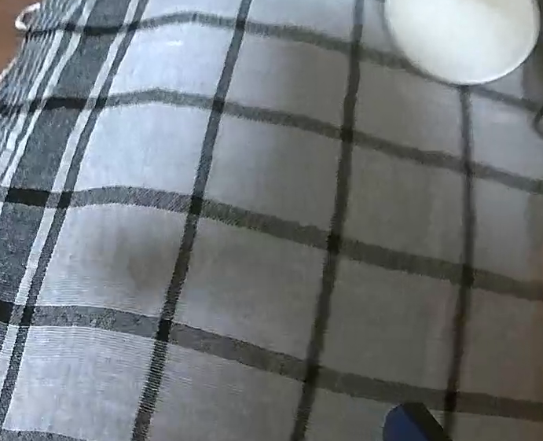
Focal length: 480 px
**Question:** What's the depth of pixel [352, 426] in this frame, in centimeters? Leave out the unit.
**Answer:** 17.4

**Question:** Is pixel [122, 164] nearer than 10 cm to the camera or not? Write 1 for yes and 0 for no.
**Answer:** 0

**Question:** Pixel [345, 59] is how far from the camera, in centimeters? Leave out the unit.
**Answer:** 24.2

**Question:** distance from pixel [352, 426] to pixel [32, 295], in centimeters? Leave out the unit.
**Answer:** 14.4

**Question:** What's the spatial distance between pixel [122, 164] and pixel [302, 203], in centimeters? Leave out the unit.
**Answer:** 8.3

**Question:** Okay, pixel [302, 203] versus pixel [220, 28]: which one's closer to the camera?
**Answer:** pixel [302, 203]

**Question:** Okay, pixel [144, 40] versus pixel [32, 295]: which one's closer to the camera?
**Answer:** pixel [32, 295]

